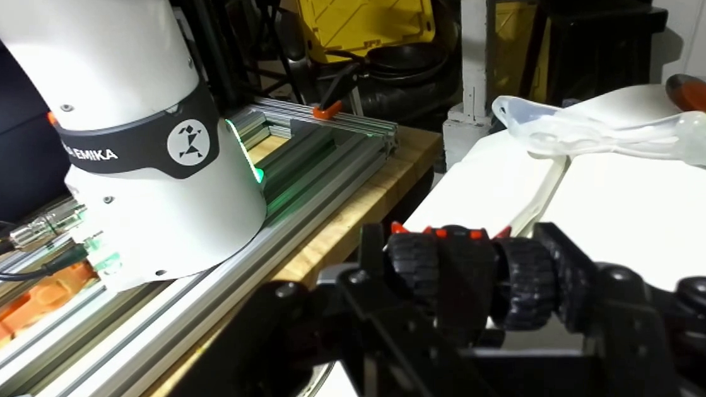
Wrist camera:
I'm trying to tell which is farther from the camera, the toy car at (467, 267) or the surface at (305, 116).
The surface at (305, 116) is the farther one.

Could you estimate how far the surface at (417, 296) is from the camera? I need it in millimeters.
Depth: 139 millimeters.

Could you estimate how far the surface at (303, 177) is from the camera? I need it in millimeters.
It's about 520 millimeters away.

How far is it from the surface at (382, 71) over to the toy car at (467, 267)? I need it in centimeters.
That's roughly 166.7 centimeters.

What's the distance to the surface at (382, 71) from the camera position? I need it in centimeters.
Looks like 173.1 centimeters.

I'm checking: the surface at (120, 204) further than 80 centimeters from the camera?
No.

